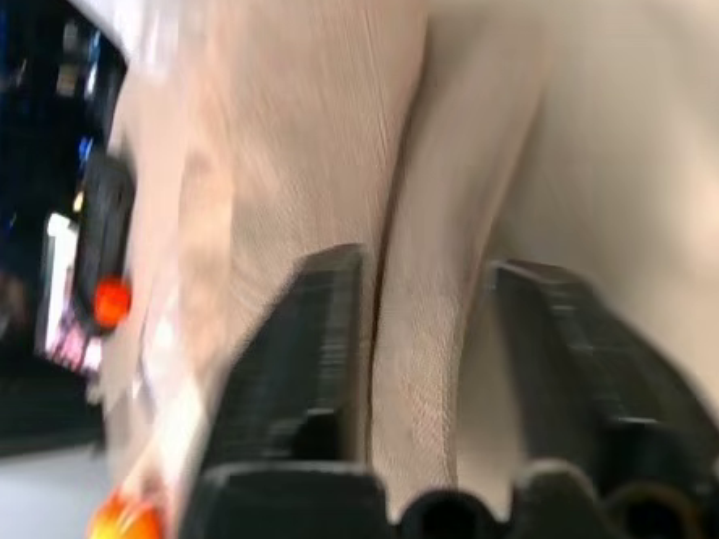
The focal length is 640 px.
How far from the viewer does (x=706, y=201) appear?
142 millimetres

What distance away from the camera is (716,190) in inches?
5.51

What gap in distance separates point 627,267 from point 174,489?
0.420 metres

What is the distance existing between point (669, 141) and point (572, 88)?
3.0cm

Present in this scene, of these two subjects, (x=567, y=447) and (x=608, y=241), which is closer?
(x=567, y=447)

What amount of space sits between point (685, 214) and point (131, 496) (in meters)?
0.520

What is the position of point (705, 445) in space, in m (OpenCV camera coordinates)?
(0.039, 0.020, 0.071)

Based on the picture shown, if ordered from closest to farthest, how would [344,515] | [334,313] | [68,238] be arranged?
[344,515] → [334,313] → [68,238]

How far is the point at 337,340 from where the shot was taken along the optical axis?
0.077 meters

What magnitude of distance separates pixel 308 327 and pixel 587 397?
0.110 ft

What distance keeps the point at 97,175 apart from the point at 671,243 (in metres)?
0.613

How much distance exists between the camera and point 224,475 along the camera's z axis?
65 millimetres

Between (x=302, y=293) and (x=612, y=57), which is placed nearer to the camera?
(x=302, y=293)

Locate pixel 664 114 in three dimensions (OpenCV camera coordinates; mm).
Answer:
(73, -37, 150)

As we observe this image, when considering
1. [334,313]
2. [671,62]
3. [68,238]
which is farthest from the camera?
[68,238]

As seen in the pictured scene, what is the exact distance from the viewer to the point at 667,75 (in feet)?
0.490

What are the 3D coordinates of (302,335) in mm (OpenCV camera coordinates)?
(-7, 8, 78)

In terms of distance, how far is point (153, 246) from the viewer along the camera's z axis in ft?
1.912

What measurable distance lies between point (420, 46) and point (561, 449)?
0.119 metres

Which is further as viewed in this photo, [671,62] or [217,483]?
[671,62]

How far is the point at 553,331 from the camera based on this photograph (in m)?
0.082

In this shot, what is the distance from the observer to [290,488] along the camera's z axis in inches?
2.44

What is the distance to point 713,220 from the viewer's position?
0.461 ft
